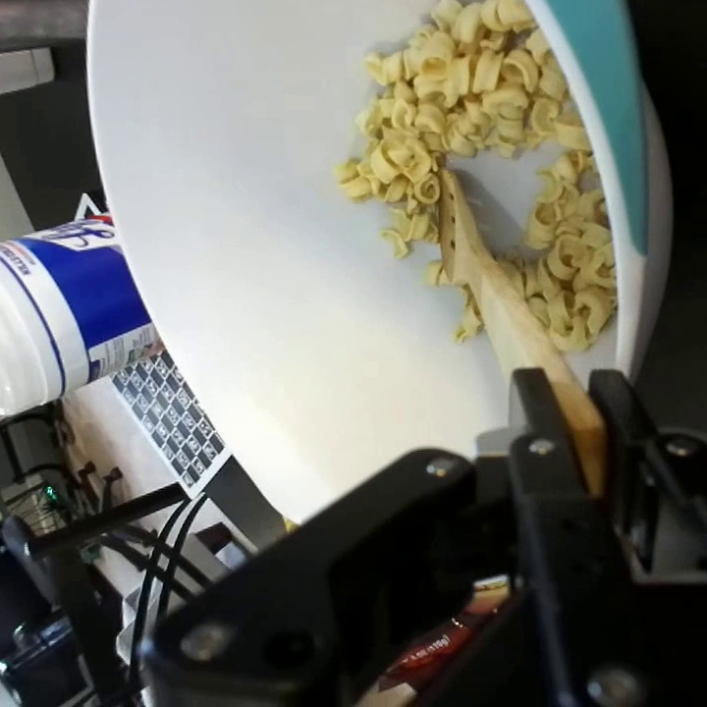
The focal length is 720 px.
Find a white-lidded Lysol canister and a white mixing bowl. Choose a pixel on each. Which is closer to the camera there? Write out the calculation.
White-lidded Lysol canister: at (48, 304), depth ≈ 44.6 cm
White mixing bowl: at (254, 195), depth ≈ 38.9 cm
Comparison: 38.9 < 44.6
Closer: white mixing bowl
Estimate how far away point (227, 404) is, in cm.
38.9
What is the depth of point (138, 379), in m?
0.800
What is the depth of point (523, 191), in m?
0.375
